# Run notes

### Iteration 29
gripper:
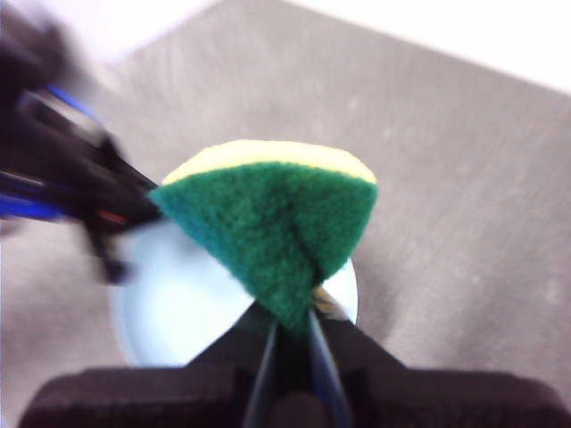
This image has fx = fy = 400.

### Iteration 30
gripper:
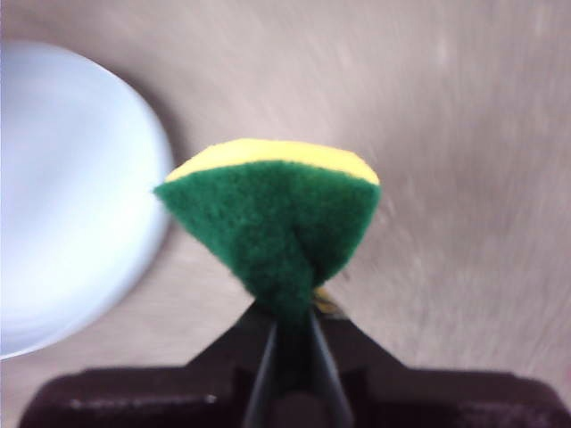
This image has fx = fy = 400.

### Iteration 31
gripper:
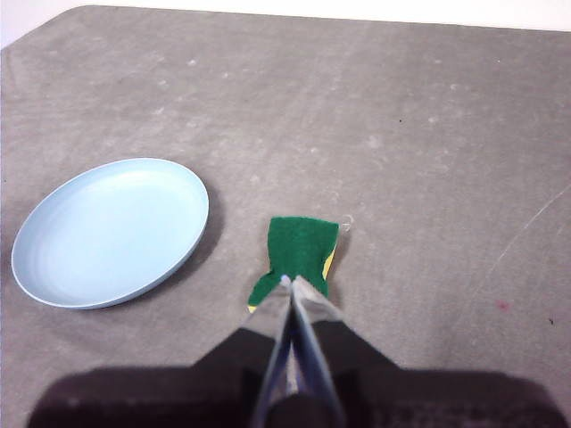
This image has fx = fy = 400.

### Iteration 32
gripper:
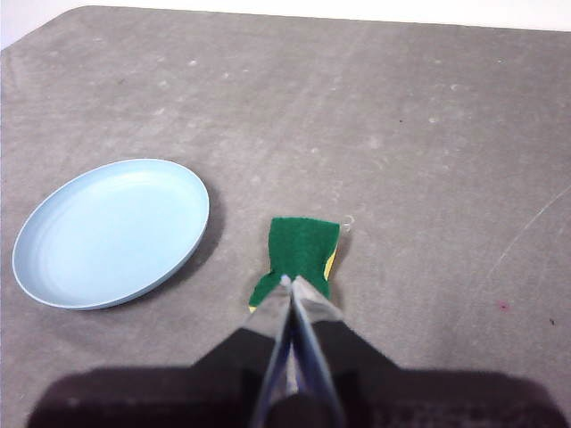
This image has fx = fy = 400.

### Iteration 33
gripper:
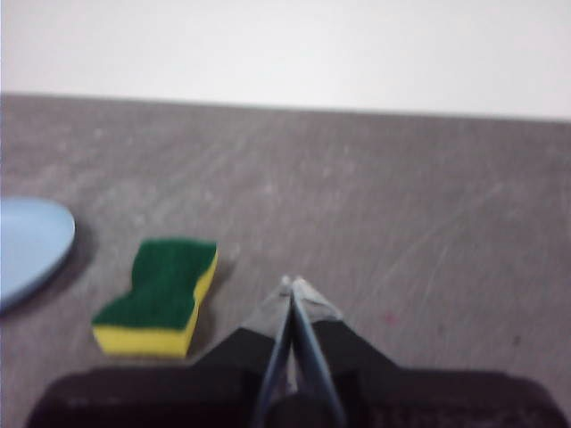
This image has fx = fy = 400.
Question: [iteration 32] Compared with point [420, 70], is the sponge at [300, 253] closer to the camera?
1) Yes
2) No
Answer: 1

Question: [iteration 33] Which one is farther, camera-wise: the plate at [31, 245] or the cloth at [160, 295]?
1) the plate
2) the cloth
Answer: 1

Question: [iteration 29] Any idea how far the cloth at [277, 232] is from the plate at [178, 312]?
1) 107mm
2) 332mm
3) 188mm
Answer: 2

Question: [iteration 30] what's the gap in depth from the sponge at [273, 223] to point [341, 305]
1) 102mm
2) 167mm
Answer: 2

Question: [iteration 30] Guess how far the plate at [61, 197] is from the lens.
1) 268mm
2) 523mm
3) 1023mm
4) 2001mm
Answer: 1

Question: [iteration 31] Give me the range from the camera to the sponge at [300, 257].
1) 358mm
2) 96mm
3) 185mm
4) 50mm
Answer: 1

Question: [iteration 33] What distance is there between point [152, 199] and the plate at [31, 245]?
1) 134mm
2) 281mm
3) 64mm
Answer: 1

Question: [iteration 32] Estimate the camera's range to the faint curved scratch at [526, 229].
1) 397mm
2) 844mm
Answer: 1

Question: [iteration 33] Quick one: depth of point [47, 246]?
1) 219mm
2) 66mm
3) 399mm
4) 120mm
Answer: 3

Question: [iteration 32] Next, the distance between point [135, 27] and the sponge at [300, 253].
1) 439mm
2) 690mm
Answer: 2

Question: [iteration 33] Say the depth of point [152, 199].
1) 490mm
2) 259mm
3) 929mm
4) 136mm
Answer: 1

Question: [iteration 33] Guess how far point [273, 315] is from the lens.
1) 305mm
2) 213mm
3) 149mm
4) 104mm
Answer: 4

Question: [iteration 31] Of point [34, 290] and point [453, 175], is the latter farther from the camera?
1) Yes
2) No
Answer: 1

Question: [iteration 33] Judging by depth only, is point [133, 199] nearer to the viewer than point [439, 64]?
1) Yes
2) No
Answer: 1

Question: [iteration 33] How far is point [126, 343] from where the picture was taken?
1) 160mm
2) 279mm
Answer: 2

